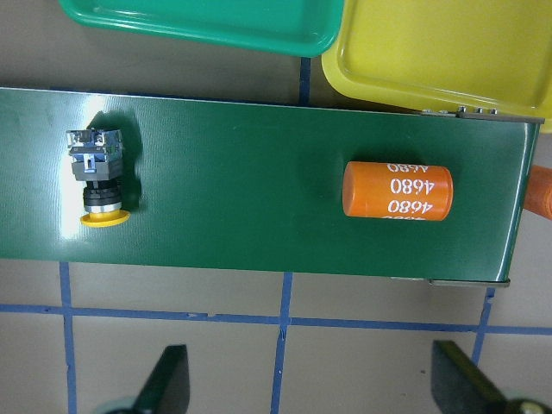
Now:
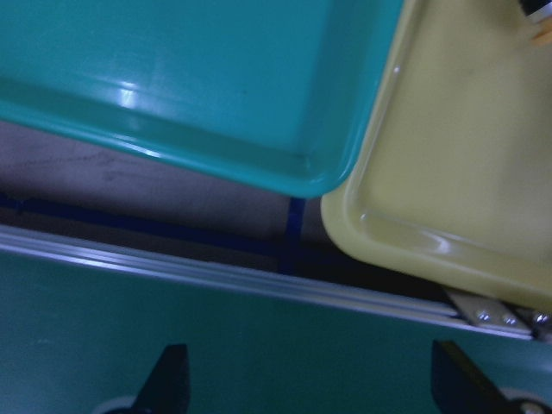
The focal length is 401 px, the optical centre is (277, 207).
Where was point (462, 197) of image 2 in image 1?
[410, 56]
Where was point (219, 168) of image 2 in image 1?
[256, 42]
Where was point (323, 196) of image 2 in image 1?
[322, 55]
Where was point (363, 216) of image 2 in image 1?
[348, 72]
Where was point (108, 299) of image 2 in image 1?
[201, 121]
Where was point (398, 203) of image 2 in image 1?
[370, 64]
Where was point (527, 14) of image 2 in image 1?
out of view
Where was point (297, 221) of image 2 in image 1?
[306, 85]
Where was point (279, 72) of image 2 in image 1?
out of view
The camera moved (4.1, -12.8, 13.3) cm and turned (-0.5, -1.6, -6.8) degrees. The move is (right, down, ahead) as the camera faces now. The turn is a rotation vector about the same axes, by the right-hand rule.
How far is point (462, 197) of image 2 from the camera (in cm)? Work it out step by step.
In image 1: (410, 56)
Lens distortion: small
With the camera's turn undone = (410, 56) rotated by (0.5, 1.6, 6.8) degrees = (440, 68)
Parallax in y = 68 - 197 = -129 px
Pixels from centre = 68 - 207 = -139 px
Depth = (focal length × move down - pixels from centre × move ahead) / parallax = (401 × (-12.8) - (-139) × 13.3) / (-129) = (-5132.8 - (-1848.7)) / (-129) = -3284.1 / (-129) = 25.5 cm
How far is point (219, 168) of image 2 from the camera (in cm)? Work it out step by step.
In image 1: (256, 42)
Lens distortion: small
With the camera's turn undone = (256, 42) rotated by (0.5, 1.6, 6.8) degrees = (287, 37)
Parallax in y = 37 - 168 = -131 px
Pixels from centre = 37 - 207 = -170 px
Depth = (focal length × move down - pixels from centre × move ahead) / parallax = (401 × (-12.8) - (-170) × 13.3) / (-131) = (-5132.8 - (-2261)) / (-131) = -2871.8 / (-131) = 21.9 cm
